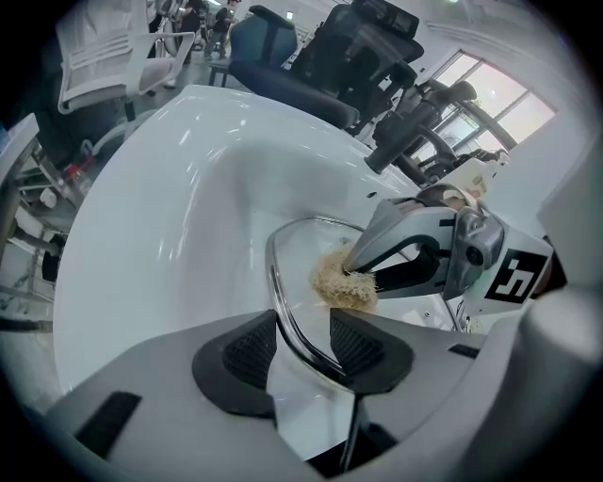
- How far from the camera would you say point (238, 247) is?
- 17.5 cm
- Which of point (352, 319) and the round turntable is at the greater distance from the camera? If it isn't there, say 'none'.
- none
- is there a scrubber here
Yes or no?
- Yes
